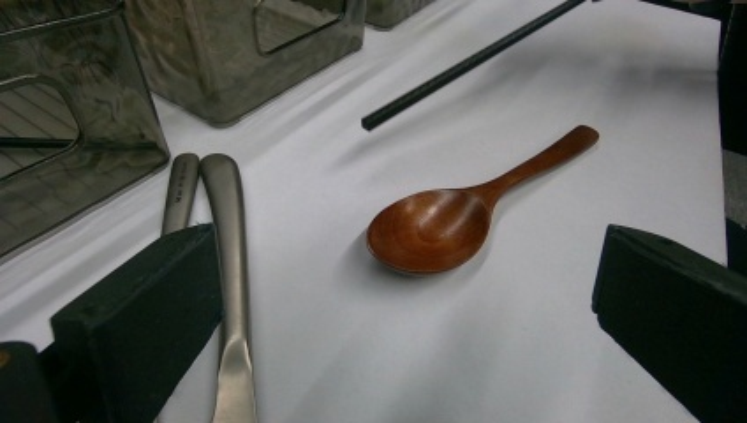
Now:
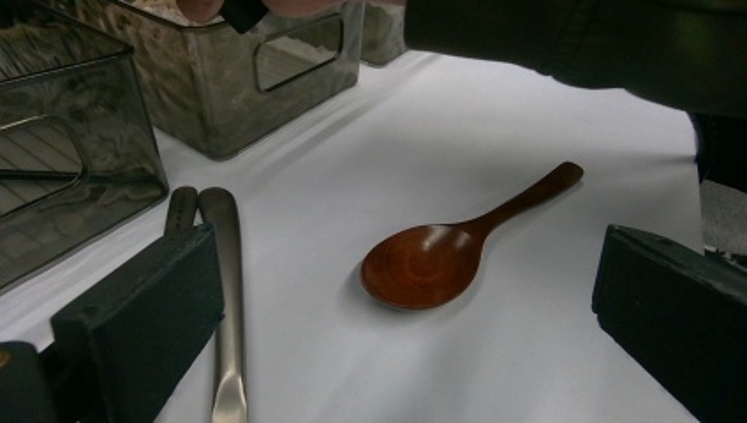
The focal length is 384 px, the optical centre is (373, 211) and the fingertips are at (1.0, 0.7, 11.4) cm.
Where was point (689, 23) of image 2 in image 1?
out of view
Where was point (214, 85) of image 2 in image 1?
[212, 48]
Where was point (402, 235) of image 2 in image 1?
[409, 200]
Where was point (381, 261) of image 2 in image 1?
[388, 226]
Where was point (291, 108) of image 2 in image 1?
[294, 73]
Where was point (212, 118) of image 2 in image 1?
[212, 84]
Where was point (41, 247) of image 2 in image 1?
[42, 214]
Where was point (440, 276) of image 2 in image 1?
[448, 241]
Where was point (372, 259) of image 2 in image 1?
[378, 224]
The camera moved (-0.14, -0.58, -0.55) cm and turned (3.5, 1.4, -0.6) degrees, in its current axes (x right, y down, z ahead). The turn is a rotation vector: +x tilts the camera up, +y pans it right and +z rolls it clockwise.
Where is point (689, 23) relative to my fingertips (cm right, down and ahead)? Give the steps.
Same point in image 1: out of view, so can't triangulate
Depth by eye: about 16.4 cm
Right of the camera = (x - centre x) * depth / focal length = (689 - 373) * 16.4 / 384 = 13.5 cm
Down from the camera = (y - centre y) * depth / focal length = (23 - 211) * 16.4 / 384 = -8.0 cm
Offset = (right, down, depth) - fingertips = (13.5, -8.0, 16.4) - (1.0, 0.7, 11.4) = (12.5, -8.7, 5.0) cm
Is that point where the fingertips would close? no
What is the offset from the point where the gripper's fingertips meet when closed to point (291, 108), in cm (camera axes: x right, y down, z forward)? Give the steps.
Same point in image 1: (294, 73)
Lens distortion: small
With the camera's turn undone = (294, 73) rotated by (-3.5, -1.4, 0.6) degrees = (287, 97)
Shift in y = 97 - 108 = -11 px
Pixels from centre = 97 - 211 = -114 px
Depth = (focal length * move down - pixels from centre * move ahead) / shift = (384 * (-0.58) - (-114) * (-0.55)) / (-11) = (-222.72 - 62.7) / (-11) = -285.42 / (-11) = 25.9 cm
Right of the camera = (x - centre x) * depth / focal length = (291 - 373) * 25.9 / 384 = -5.5 cm
Down from the camera = (y - centre y) * depth / focal length = (108 - 211) * 25.9 / 384 = -6.9 cm
Offset = (right, down, depth) - fingertips = (-5.5, -6.9, 25.9) - (1.0, 0.7, 11.4) = (-6.5, -7.6, 14.5) cm
Is that point where the fingertips would close? no
